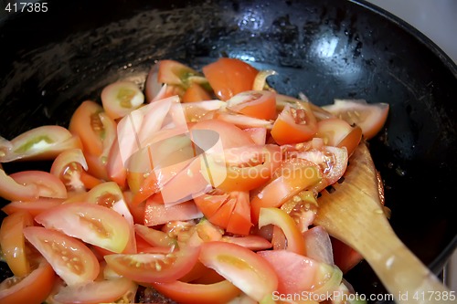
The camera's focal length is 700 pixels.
(1) What depth would a depth sensor at the camera report for the sliced tomato at x=89, y=225 in inches? Digits only.
Solution: 15.3
(2) What's the z-distance of pixel x=417, y=99 from the camera in inches? Digits only.
Solution: 17.4
(3) At what distance from the camera does pixel x=19, y=106 appear in inches? Digits only.
Solution: 18.0
